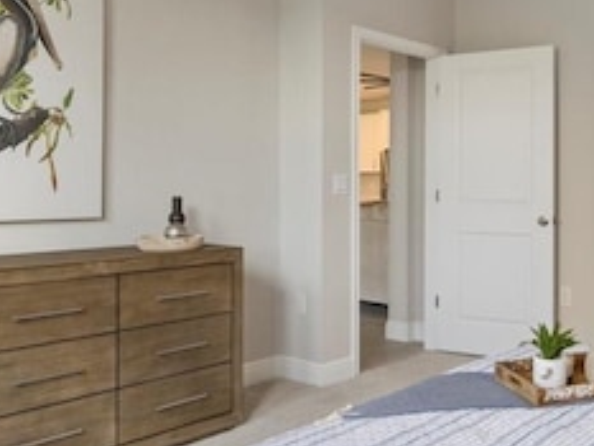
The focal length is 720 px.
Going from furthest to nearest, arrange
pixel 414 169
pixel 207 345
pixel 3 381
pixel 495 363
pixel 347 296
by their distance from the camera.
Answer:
1. pixel 414 169
2. pixel 347 296
3. pixel 207 345
4. pixel 3 381
5. pixel 495 363

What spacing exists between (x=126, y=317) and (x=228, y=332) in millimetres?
546

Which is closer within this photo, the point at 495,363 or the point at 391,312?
the point at 495,363

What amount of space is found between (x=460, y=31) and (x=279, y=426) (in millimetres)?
3072

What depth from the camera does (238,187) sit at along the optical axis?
13.6 feet

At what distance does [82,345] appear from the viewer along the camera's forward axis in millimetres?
2964

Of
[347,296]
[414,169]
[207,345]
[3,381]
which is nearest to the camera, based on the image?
[3,381]

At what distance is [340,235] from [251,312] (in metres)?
0.68

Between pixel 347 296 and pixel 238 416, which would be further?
pixel 347 296

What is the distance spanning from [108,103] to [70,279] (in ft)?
3.40

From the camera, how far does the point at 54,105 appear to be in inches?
132

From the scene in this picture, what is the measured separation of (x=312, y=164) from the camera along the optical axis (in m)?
4.19

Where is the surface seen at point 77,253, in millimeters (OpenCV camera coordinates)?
(-911, 125, 3272)

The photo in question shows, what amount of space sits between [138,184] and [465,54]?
2.44m

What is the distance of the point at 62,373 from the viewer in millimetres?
2914

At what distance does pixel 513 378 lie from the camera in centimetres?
201

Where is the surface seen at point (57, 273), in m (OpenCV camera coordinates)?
(-0.87, 0.19, 2.87)

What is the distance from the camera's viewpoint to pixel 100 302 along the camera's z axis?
3007 mm

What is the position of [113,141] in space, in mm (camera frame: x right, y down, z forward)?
(-852, -399, 3617)

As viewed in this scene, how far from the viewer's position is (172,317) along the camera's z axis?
128 inches

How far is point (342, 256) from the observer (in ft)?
14.1

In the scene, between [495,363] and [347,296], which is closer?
[495,363]

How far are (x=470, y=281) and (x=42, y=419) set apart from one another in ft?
9.46
